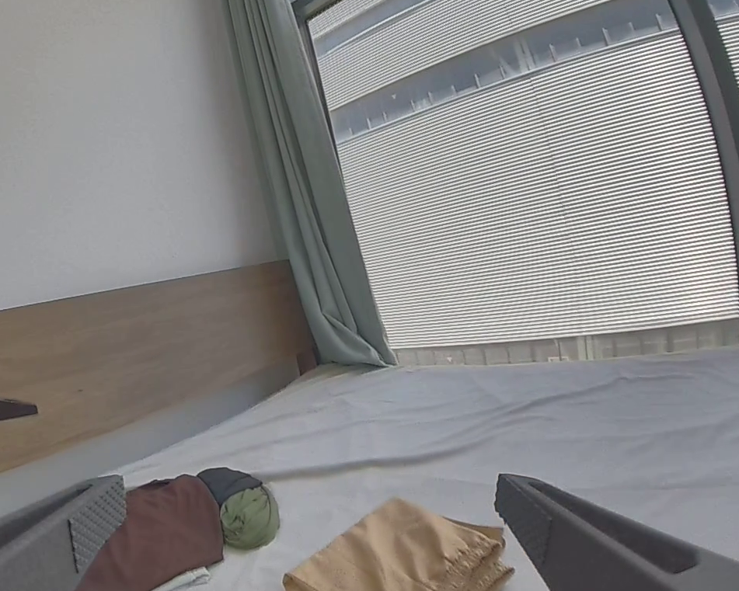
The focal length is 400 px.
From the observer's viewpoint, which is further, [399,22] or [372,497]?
[399,22]

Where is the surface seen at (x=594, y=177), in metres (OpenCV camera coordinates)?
(0.738, -0.370, 1.205)

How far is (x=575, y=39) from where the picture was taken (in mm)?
1139

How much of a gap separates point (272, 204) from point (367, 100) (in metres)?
0.577

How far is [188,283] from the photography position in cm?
124.5

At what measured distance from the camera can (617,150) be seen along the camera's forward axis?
1.159 m

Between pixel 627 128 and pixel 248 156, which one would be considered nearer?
pixel 627 128

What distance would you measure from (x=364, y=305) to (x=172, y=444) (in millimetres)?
845

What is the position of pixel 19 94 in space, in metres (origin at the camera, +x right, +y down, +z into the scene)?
(-1.010, -0.593, 0.821)

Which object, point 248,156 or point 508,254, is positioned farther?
point 248,156

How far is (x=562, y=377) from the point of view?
108.6cm

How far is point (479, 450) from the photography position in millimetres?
805

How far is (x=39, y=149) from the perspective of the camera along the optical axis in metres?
0.877

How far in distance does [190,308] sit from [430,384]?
0.809 metres

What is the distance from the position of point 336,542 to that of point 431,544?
148 mm

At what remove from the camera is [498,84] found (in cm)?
128.2

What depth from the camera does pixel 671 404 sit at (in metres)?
0.775

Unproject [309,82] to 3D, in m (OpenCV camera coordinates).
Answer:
(-0.223, -0.853, 1.478)

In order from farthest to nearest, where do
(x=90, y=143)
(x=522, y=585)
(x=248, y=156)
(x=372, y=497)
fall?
(x=248, y=156) > (x=90, y=143) > (x=372, y=497) > (x=522, y=585)

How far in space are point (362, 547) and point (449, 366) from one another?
0.937 meters

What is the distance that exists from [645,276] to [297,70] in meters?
1.466

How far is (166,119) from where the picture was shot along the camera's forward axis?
127.8cm

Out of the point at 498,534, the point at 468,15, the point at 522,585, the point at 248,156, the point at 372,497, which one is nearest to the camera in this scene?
the point at 522,585
